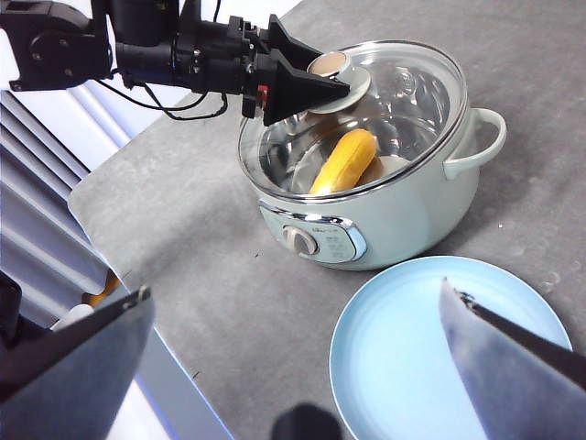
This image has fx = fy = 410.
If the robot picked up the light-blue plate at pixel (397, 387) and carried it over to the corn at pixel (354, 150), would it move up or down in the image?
up
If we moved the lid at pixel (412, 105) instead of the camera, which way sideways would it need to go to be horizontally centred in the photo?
left
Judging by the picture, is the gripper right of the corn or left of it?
left
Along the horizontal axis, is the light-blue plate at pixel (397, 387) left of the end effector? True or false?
False.
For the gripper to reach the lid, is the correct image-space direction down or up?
up
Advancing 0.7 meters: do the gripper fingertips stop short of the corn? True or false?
False.
